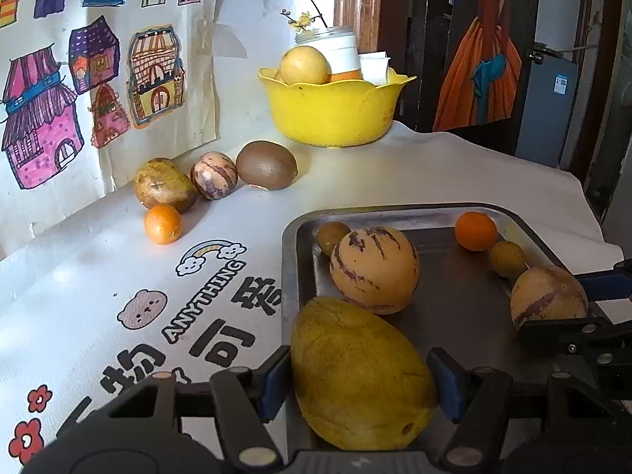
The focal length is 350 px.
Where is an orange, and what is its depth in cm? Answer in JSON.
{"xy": [162, 224], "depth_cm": 24.9}
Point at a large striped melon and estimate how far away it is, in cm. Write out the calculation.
Pixel: (375, 269)
Opposite edges: (330, 274), (419, 268)
Span in the image = √((419 − 330)² + (274 − 268)²) = 89 px
True span ≈ 5.1 cm
Distance = focal length × true span / span in the image = 350 × 5.1 / 89 = 20.1 cm
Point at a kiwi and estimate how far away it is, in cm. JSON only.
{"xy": [267, 164], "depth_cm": 32.3}
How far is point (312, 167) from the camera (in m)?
0.398
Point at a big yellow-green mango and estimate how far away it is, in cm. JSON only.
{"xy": [357, 371], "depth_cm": 11.3}
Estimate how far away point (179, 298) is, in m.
0.216
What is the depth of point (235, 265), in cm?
24.8
